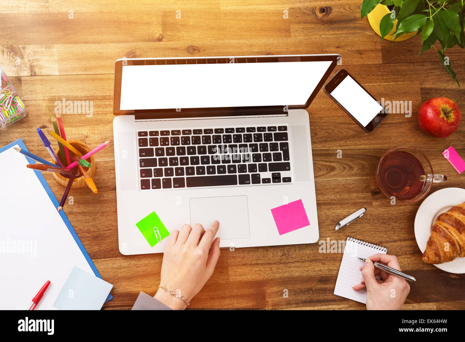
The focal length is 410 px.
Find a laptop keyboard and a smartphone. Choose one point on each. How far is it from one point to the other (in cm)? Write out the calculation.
Laptop keyboard: at (214, 156), depth ≈ 72.9 cm
Smartphone: at (355, 100), depth ≈ 78.1 cm
Gap across the image ≈ 28.6 cm
Depth gap = 78.1 − 72.9 = 5.2 cm
Distance = √(gap across the image² + depth gap²) = √(28.6² + 5.2²) = 29.1 cm
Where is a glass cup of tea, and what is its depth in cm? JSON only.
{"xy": [406, 175], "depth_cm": 75.9}
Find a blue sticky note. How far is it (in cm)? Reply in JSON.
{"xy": [82, 292], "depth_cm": 70.1}
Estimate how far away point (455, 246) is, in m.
0.708
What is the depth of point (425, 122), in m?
0.763
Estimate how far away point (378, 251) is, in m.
0.760
